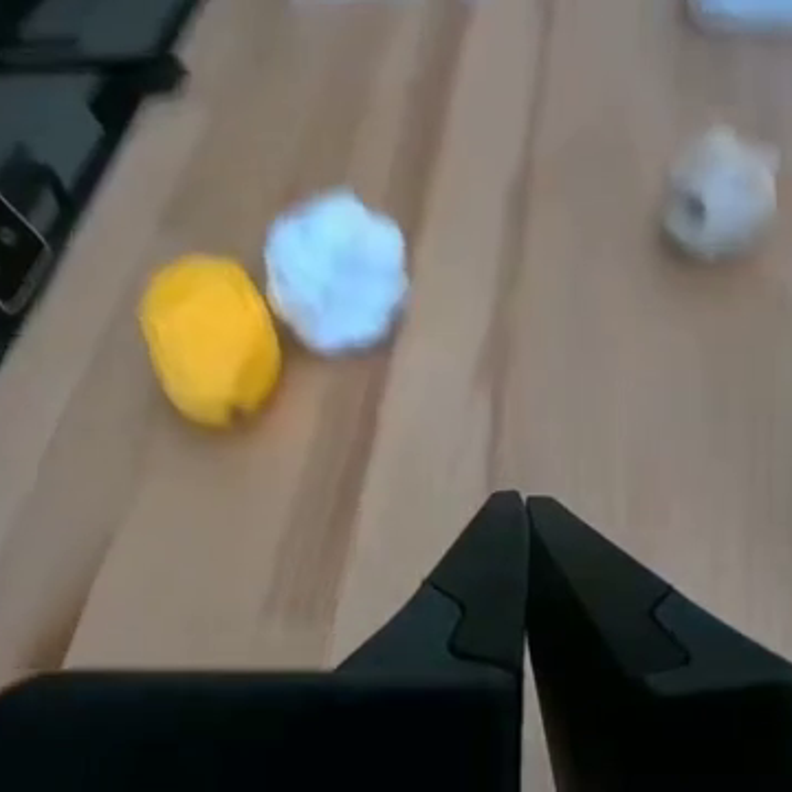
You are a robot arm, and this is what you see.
viewer distance to the yellow lemon located at (203, 311) (inches):
10.1
hand lateral shift for the yellow lemon located at (203, 311) (inches; count right as positive):
-4.1
